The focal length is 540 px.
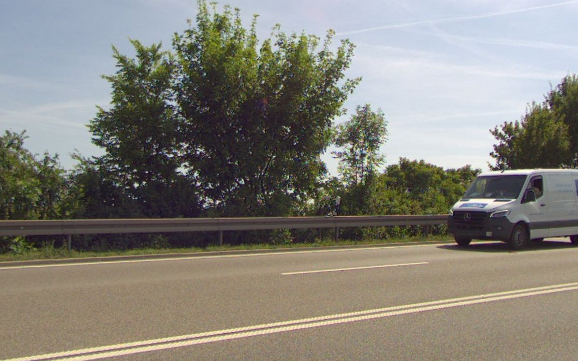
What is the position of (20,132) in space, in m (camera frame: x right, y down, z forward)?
(-7.22, -1.24, 13.59)

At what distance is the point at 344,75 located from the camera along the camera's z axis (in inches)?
716

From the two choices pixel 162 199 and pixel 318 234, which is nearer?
pixel 162 199

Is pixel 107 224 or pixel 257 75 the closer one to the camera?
pixel 107 224

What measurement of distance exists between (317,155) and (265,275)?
1118 cm

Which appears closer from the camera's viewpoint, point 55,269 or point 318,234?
point 55,269

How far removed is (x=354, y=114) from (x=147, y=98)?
8108mm

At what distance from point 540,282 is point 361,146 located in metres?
12.0

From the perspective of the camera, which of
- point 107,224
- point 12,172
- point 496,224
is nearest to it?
point 107,224

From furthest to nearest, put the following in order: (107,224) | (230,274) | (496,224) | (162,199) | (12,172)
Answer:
(496,224) → (162,199) → (12,172) → (107,224) → (230,274)

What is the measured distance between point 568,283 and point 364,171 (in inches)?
462

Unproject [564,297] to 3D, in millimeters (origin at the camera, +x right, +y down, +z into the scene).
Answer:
(3830, 1596, 8235)

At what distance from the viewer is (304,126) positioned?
18.6 meters

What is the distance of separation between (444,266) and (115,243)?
8.24 m

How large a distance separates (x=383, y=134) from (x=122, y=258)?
12845mm

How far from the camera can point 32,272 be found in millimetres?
8780

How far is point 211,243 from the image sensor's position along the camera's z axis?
13.4m

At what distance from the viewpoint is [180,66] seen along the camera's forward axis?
18.1 meters

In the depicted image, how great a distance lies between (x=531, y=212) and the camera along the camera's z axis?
17026 mm

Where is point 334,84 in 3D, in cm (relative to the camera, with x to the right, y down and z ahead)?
(145, -310, 1850)

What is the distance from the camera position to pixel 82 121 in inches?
669

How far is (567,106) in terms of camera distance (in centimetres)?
2956

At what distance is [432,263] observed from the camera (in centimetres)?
1154
